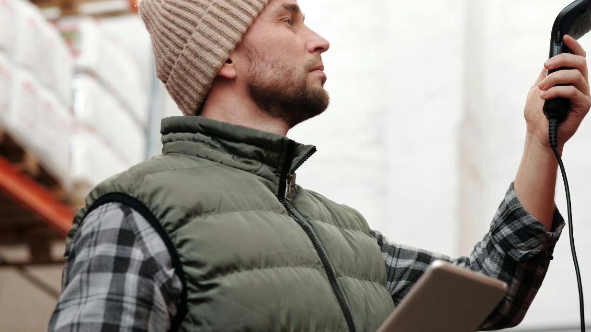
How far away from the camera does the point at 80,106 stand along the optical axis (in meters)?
6.29

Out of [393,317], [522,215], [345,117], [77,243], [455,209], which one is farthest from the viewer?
[345,117]

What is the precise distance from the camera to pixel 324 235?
2.01m

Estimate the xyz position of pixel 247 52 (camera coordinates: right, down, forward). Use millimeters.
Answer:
(-116, -279, 2321)

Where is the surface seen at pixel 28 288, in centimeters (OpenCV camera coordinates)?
(-235, 108, 837)

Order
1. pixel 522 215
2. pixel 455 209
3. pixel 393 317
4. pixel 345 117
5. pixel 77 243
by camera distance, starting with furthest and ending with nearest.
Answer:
pixel 345 117 > pixel 455 209 > pixel 522 215 > pixel 77 243 > pixel 393 317

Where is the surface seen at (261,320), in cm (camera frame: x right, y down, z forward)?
(-6, 28, 172)

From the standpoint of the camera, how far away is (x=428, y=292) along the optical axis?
54.1 inches

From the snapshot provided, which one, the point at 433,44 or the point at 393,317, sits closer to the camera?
the point at 393,317

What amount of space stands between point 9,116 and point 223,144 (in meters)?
3.76

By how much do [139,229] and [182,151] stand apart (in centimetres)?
35

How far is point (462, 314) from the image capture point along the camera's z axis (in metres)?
1.52

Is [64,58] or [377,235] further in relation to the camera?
[64,58]

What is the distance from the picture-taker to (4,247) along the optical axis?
7.44 meters

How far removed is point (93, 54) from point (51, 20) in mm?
1204

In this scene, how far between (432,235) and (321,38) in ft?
11.9

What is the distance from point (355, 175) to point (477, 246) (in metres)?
4.34

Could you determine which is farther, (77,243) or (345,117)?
(345,117)

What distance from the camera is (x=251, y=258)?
1.78 m

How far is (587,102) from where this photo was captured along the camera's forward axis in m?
2.05

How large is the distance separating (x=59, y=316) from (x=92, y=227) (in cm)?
18

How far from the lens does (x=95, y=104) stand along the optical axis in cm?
640

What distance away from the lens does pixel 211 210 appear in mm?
1815
